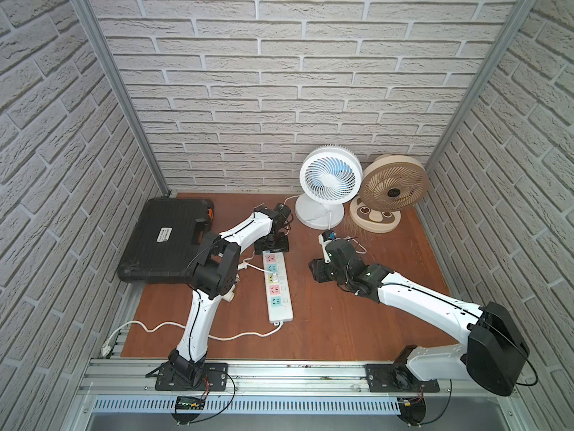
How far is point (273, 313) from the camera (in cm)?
85.4
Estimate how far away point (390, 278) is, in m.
0.578
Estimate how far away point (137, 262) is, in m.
0.904
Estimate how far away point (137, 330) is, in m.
0.842
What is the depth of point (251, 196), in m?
1.228
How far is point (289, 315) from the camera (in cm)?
84.5
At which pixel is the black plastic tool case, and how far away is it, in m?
(168, 235), 0.982 m
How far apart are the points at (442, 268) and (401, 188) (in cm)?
39.9
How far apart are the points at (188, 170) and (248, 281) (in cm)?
58.2
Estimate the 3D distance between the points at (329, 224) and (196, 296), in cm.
63.7
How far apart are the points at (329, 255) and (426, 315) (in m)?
0.237
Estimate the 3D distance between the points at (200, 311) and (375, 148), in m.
0.914
